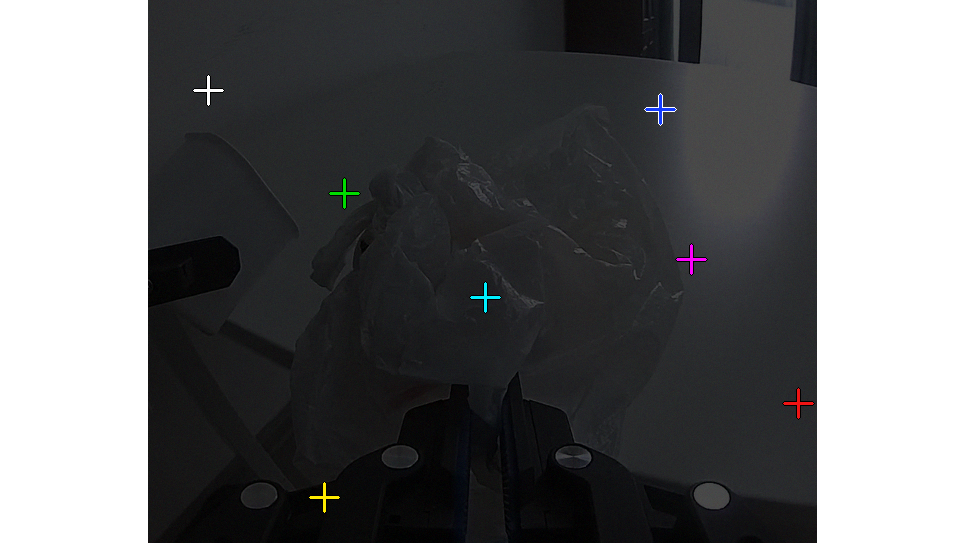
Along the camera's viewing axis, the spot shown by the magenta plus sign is 11.9 in out.
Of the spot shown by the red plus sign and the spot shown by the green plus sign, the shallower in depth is the spot shown by the red plus sign.
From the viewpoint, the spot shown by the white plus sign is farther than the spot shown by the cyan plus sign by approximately 23.1 in.
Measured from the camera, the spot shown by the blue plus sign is 24.7 in away.
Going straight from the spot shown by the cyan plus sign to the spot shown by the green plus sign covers 14.5 in.
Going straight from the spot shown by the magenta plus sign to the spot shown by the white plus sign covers 33.9 in.
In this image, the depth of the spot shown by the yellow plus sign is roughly 2.8 in.
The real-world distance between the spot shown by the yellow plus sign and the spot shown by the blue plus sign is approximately 27.5 in.
